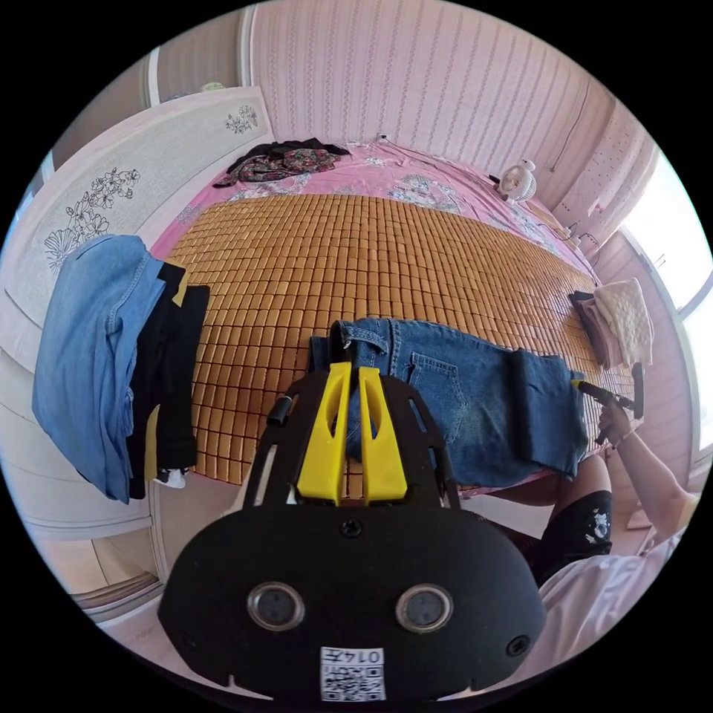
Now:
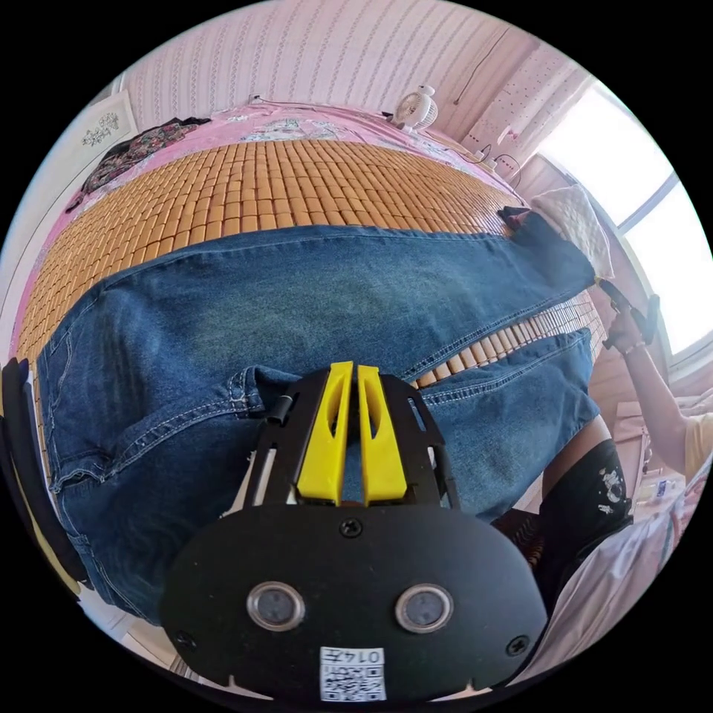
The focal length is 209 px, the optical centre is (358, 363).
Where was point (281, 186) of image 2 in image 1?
[430, 258]
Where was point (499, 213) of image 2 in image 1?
[569, 296]
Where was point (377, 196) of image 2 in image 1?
[485, 277]
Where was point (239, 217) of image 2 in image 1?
[408, 275]
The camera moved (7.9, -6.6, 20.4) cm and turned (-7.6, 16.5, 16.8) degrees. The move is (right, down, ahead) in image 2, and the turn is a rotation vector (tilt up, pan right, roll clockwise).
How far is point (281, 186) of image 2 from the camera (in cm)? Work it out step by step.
Match in image 1: (430, 258)
Lens distortion: too large to triangulate
Estimated depth ≈ 25.3 cm
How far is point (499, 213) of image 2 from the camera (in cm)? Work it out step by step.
Match in image 1: (569, 296)
Lens distortion: too large to triangulate
Estimated depth ≈ 46.2 cm
